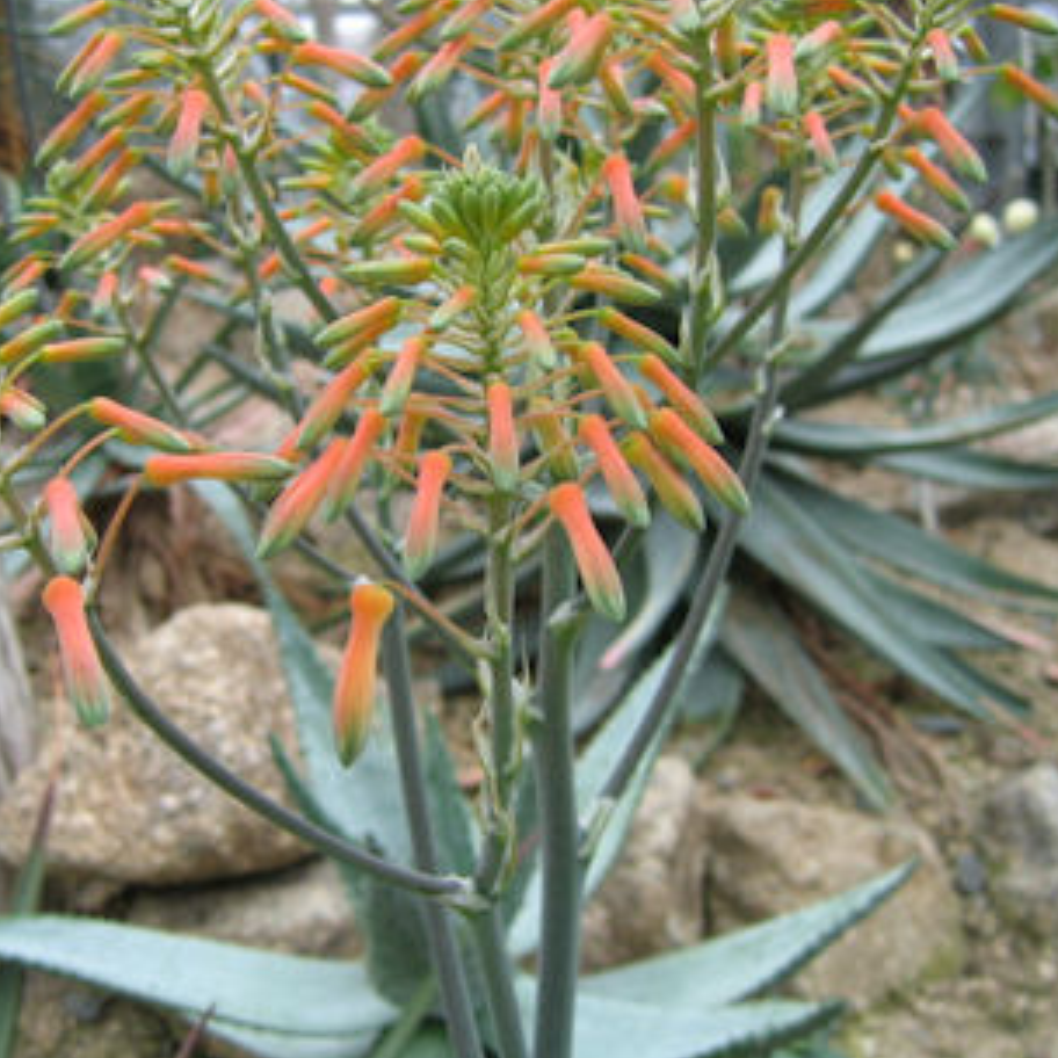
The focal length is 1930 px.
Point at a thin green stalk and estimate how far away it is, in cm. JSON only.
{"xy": [697, 596], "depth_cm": 48.9}
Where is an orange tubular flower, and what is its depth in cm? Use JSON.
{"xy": [360, 669], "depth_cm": 37.5}
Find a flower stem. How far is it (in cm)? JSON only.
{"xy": [259, 795], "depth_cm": 42.1}
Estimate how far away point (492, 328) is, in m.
0.397
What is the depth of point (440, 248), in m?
0.394
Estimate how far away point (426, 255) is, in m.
0.400
